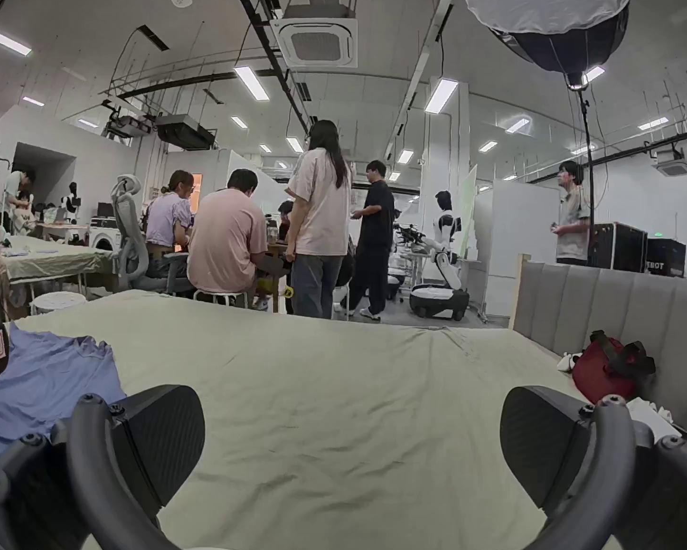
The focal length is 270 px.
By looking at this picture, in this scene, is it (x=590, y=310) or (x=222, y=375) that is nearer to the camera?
(x=222, y=375)

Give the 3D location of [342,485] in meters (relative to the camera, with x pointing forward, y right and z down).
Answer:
(0.323, -0.005, 0.312)

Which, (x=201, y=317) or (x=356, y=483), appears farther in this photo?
(x=201, y=317)

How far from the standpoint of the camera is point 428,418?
0.500 metres

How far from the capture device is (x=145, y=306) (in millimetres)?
994

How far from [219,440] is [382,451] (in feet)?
0.922

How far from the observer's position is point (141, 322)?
2.638 feet

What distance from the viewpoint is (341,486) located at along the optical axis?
0.322m

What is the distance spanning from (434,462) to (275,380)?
15.96 inches

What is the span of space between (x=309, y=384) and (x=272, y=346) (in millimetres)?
248

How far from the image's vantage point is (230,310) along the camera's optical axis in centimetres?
114.5

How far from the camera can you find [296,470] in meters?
0.348

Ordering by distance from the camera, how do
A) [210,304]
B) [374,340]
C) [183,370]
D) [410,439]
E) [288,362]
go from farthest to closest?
[210,304] → [374,340] → [288,362] → [183,370] → [410,439]

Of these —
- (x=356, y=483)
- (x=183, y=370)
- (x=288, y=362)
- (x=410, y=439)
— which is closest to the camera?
(x=356, y=483)

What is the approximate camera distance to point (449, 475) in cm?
33.9

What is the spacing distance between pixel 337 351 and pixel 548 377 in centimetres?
67.6

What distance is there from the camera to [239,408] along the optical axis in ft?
1.586

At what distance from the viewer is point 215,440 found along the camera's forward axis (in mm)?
379

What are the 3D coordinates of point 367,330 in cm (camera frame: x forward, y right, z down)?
(106.3, 9.4, 22.3)

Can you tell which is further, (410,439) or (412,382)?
(412,382)

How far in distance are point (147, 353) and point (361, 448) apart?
61.1cm

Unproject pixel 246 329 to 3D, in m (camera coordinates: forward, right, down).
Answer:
(0.932, -0.353, 0.202)

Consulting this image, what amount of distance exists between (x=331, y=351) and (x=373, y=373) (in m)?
0.178
